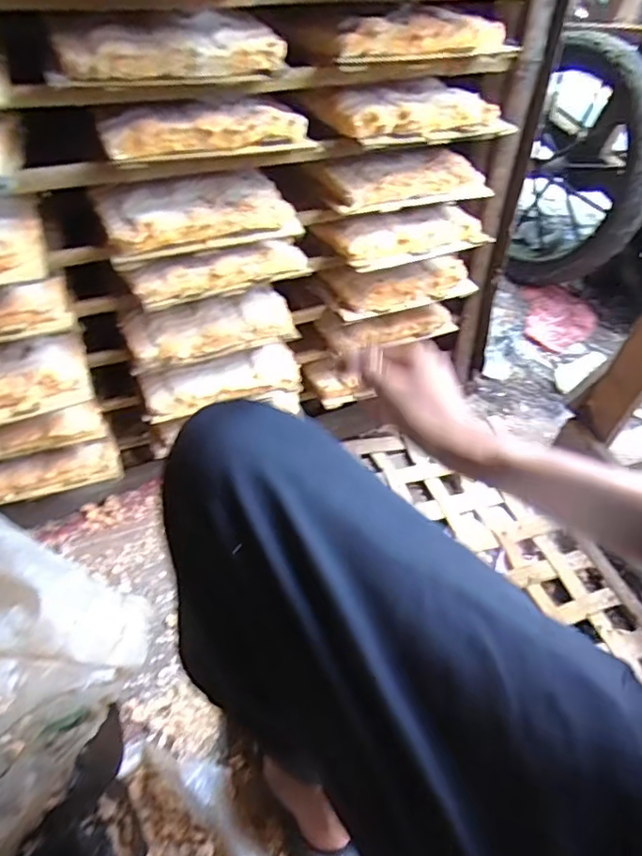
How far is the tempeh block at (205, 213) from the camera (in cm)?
66.2
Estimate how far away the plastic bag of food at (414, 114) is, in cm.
69.5
